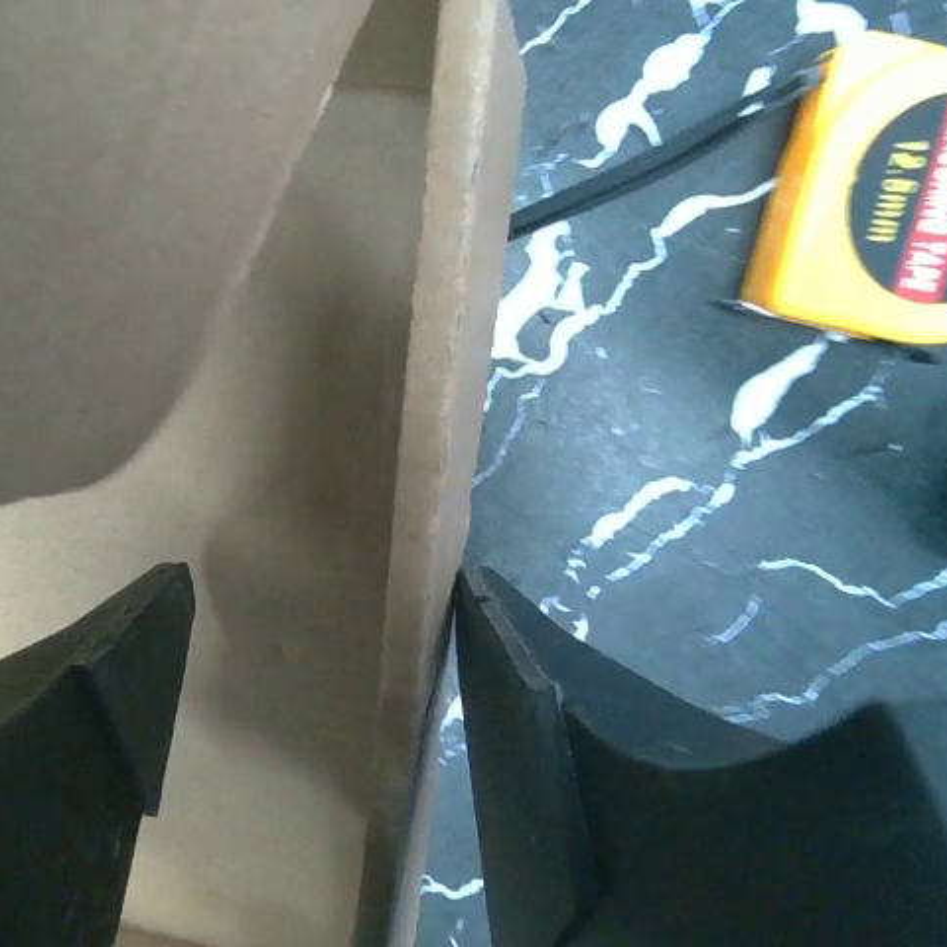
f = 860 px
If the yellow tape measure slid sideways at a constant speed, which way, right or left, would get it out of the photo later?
Left.
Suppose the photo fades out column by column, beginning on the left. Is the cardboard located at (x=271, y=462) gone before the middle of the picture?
Yes.
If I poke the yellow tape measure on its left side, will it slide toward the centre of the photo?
No.
